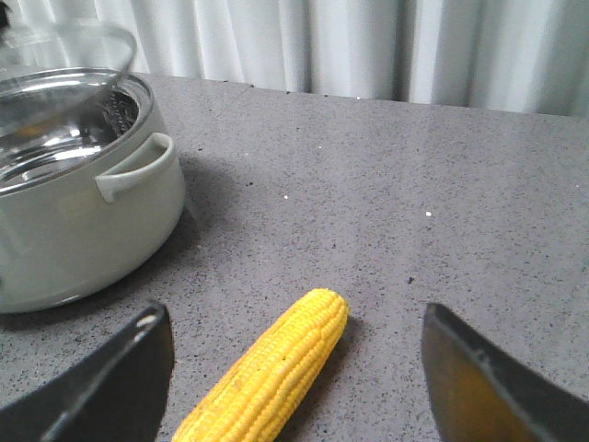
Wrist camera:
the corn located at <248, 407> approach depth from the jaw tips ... 0.11 m
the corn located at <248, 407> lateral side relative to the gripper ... left
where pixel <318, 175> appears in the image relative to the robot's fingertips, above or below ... above
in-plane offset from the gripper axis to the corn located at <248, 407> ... left: 0.03 m and down: 0.13 m
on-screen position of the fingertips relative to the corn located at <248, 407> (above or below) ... above
